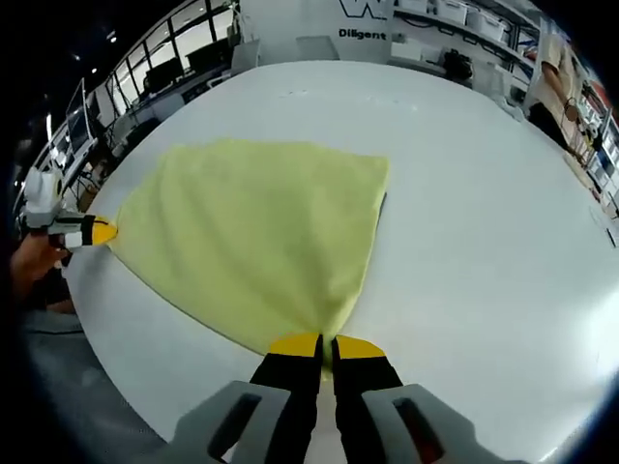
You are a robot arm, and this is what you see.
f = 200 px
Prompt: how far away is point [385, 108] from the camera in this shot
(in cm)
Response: around 29.8 cm

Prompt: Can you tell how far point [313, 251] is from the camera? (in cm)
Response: around 14.7 cm

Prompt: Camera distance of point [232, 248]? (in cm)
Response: around 15.5 cm

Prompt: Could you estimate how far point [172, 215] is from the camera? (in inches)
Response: around 7.1 in

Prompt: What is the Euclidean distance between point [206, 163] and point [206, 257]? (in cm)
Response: around 14.9 cm

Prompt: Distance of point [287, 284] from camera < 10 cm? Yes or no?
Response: no

